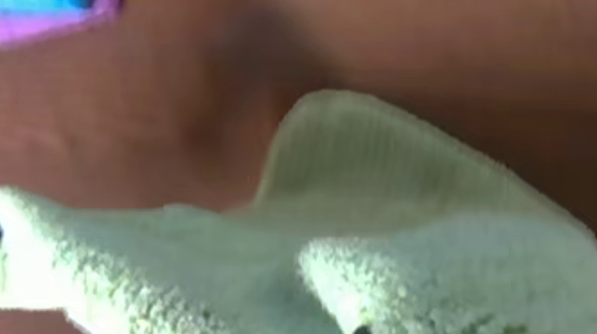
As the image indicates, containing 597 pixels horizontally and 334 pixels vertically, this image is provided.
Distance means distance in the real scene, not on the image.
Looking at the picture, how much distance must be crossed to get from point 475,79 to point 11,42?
1.568 ft

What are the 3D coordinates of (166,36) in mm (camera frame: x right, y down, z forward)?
(-105, -106, 493)

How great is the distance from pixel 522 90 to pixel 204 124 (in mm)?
237

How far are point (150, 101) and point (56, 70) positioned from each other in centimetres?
13.1

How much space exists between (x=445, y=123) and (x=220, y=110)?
17.8cm

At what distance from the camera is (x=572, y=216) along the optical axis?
11.38 inches

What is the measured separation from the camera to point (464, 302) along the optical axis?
8.3cm

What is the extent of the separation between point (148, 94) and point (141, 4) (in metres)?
0.09

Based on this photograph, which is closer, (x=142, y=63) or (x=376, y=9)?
(x=376, y=9)

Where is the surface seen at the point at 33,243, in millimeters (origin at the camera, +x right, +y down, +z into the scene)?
(-95, 28, 230)

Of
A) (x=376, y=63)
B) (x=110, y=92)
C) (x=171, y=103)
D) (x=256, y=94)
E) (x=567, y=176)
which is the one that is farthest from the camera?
(x=110, y=92)

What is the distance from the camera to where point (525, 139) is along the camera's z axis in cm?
31.0

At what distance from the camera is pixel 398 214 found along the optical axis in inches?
12.76

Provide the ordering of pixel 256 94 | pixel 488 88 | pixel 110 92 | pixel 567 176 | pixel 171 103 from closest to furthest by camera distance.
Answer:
pixel 567 176, pixel 488 88, pixel 256 94, pixel 171 103, pixel 110 92

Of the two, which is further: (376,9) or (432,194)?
(376,9)

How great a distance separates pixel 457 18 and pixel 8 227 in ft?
0.85

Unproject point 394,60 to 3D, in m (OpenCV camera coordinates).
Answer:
(0.062, -0.068, 0.368)

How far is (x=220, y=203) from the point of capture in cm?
42.7

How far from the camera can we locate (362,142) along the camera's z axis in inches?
14.30

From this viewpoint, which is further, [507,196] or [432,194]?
[432,194]

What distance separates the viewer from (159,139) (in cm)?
47.5

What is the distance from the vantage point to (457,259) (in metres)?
0.09

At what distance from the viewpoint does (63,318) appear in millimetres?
496
